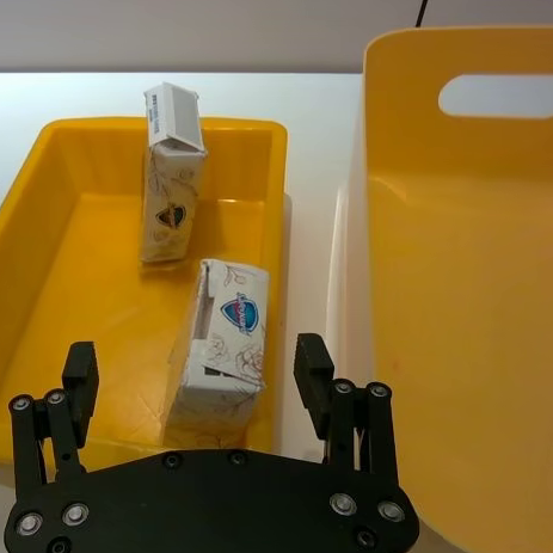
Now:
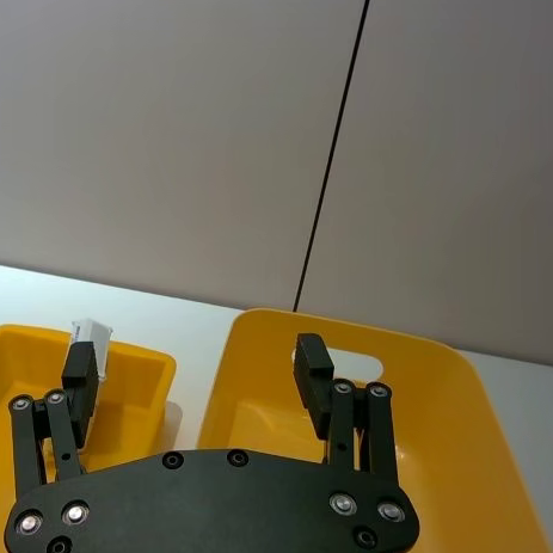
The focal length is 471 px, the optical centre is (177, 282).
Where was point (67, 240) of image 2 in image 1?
[103, 16]
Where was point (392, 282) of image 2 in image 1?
out of view
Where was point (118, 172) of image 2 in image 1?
out of view
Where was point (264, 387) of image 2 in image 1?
[395, 153]
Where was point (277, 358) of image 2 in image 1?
[418, 108]
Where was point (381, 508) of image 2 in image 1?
on the gripper
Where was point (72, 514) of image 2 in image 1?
on the gripper
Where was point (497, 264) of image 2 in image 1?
out of view
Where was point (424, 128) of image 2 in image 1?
out of view
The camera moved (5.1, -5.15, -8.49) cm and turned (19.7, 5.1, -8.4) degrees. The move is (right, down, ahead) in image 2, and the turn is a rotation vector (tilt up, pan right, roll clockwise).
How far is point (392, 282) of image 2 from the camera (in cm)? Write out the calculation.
In image 1: out of view, so can't triangulate
Depth ≈ 54.2 cm
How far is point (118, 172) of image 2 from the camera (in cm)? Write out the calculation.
In image 1: out of view, so can't triangulate
Depth ≈ 53.1 cm
